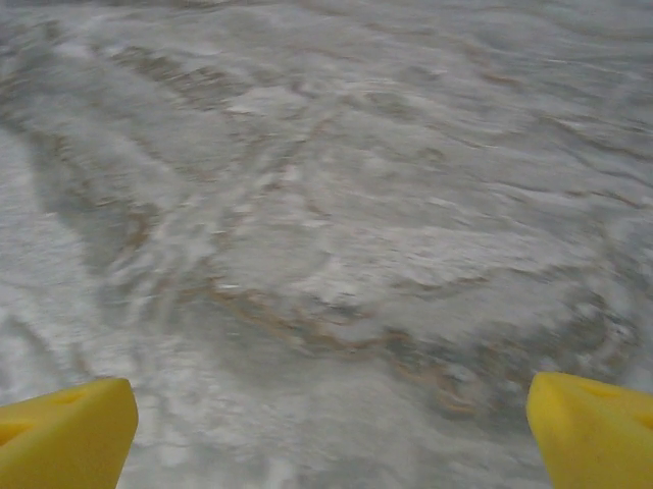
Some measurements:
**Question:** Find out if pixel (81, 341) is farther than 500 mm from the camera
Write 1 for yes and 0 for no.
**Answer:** 0

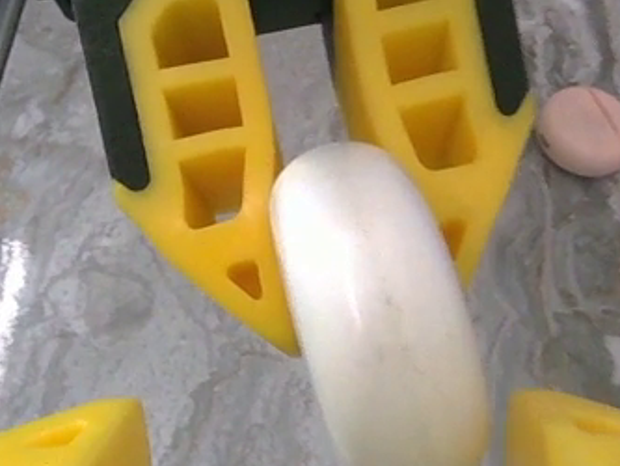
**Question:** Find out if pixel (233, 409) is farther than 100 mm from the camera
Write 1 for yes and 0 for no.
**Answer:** 1

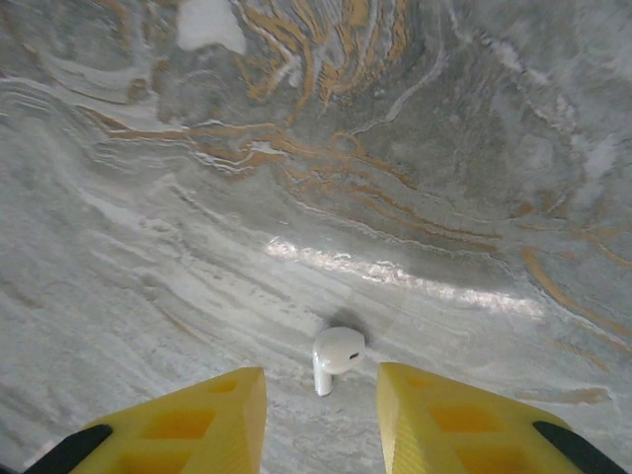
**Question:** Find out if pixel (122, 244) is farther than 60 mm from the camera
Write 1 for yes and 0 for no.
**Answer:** 1

